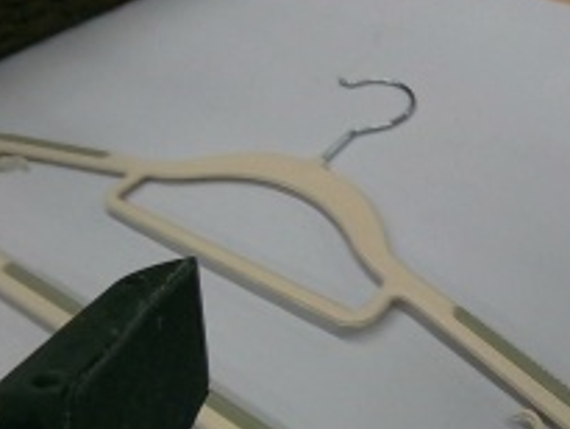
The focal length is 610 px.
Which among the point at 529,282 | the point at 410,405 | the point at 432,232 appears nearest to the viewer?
the point at 410,405

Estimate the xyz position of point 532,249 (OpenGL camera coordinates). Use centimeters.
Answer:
(10.1, -1.4, -23.4)

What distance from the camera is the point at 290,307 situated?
0.782 feet

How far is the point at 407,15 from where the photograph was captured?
0.40 m

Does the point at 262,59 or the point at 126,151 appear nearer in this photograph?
the point at 126,151

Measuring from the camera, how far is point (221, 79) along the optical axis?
0.37 m

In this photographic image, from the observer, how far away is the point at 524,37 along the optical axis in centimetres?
35.1

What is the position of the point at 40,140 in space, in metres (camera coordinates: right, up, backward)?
(-0.130, 0.039, -0.358)

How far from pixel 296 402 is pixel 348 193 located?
10.5 centimetres

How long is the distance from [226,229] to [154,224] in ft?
0.11

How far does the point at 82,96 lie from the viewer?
0.39 m

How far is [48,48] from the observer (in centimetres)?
44.0

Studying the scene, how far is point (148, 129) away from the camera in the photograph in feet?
1.15

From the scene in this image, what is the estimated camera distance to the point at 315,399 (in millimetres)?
207

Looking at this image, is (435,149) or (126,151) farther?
(126,151)

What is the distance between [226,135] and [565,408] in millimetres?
219

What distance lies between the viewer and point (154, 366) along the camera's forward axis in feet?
0.27

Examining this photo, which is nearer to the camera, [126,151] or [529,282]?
[529,282]

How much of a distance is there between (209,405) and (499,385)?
0.326 ft

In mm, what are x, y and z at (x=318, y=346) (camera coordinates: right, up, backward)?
(13, -49, -222)

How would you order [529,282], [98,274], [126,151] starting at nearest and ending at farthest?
[529,282]
[98,274]
[126,151]

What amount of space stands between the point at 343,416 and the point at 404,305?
0.166 ft

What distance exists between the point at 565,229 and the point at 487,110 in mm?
93
